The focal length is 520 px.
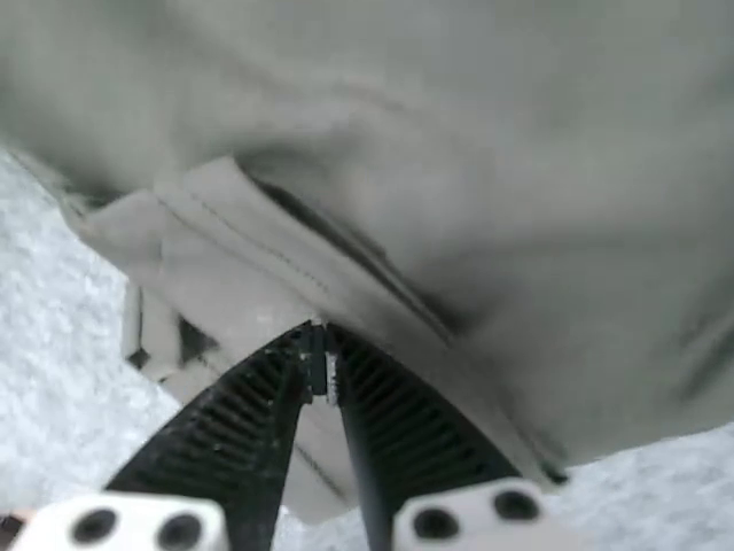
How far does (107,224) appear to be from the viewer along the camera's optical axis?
11.7cm

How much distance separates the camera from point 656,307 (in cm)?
12.6

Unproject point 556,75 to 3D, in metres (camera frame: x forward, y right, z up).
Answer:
(0.104, 0.039, 0.038)

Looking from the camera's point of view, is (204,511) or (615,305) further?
(615,305)

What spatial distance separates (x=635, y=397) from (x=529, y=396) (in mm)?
28

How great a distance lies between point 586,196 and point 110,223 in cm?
10.5

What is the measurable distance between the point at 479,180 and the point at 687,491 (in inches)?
5.42

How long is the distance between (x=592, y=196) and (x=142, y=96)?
0.099 m

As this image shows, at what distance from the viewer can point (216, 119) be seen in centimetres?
11.2

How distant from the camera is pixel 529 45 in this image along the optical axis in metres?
0.102

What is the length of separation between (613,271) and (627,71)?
4.4cm

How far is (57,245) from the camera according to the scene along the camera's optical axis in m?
0.135

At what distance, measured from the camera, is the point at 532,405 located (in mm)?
142

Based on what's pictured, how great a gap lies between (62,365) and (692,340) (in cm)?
17.6

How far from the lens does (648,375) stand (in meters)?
0.137

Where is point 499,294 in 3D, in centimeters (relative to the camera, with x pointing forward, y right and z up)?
(12.7, 3.4, -0.7)

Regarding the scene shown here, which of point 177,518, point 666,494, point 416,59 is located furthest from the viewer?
point 666,494

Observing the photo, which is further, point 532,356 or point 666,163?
point 532,356

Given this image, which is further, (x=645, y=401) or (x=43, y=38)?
(x=645, y=401)

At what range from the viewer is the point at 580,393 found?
0.140 m

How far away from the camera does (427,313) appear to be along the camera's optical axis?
5.05 inches

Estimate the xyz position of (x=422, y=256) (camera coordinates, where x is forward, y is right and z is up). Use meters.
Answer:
(0.123, 0.015, 0.003)

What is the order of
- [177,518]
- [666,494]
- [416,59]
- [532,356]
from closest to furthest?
[177,518], [416,59], [532,356], [666,494]
